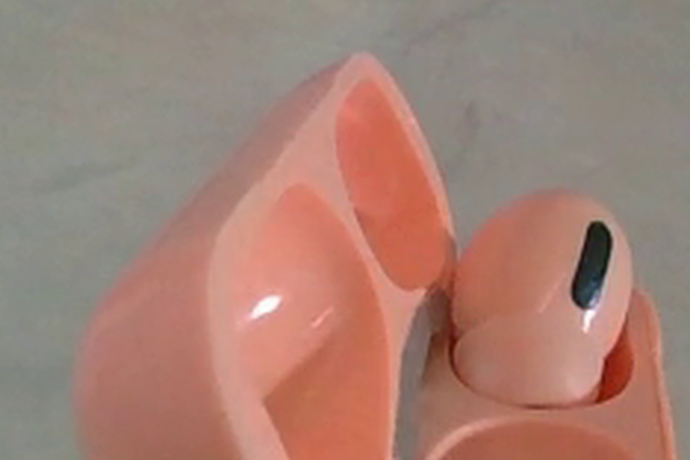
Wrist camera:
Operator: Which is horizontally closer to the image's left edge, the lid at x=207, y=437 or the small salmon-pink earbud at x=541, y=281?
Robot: the lid
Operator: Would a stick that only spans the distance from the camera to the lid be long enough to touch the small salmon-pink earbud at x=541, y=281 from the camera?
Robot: no
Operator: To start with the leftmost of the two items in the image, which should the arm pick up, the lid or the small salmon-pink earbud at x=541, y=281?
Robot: the lid
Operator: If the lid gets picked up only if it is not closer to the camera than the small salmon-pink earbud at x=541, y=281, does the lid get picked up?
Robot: no
